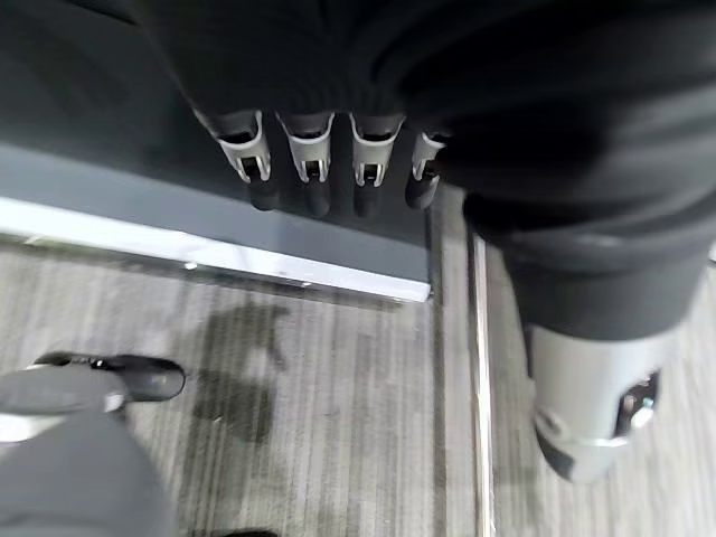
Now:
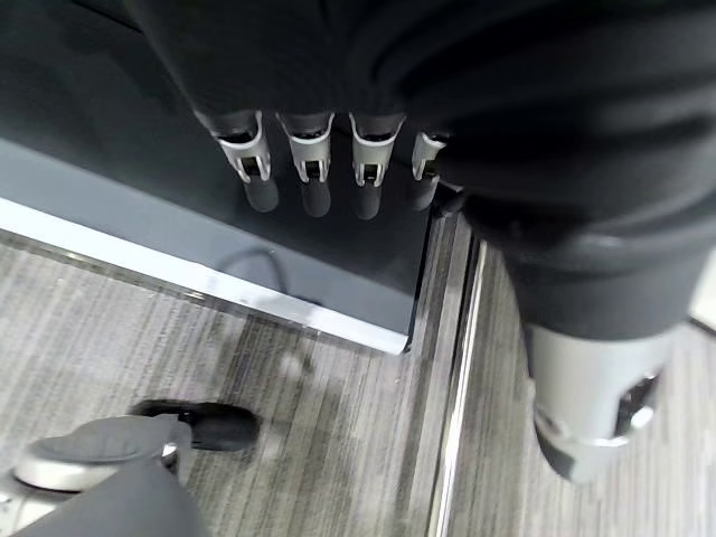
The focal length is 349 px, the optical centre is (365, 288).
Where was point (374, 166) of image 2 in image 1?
on the gripper
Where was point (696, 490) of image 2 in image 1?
[683, 379]
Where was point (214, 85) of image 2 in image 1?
on the gripper
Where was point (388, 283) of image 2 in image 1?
[400, 237]
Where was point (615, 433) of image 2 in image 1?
on the gripper
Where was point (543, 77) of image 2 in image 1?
on the gripper
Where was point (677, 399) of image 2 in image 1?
hidden
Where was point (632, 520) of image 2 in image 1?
hidden
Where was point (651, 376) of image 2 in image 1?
on the gripper
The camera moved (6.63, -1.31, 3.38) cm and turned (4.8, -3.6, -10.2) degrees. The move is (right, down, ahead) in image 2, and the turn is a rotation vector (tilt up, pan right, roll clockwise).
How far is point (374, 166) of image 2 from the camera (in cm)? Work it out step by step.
In image 1: it moves with the camera, so can't triangulate
Depth by eye ≈ 15.6 cm
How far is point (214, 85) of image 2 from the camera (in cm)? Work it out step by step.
In image 1: it moves with the camera, so can't triangulate
Depth by eye ≈ 7.8 cm
